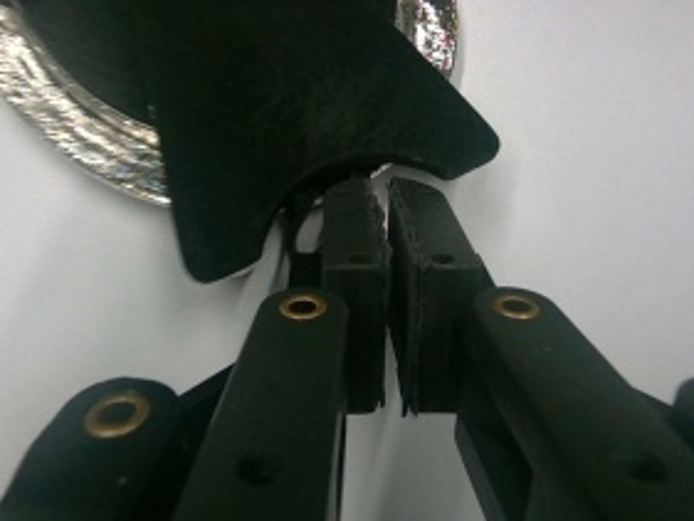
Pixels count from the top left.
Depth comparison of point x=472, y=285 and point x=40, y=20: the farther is point x=40, y=20.
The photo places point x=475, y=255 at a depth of 3.3 inches.
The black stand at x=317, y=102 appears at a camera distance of 4.4 inches.
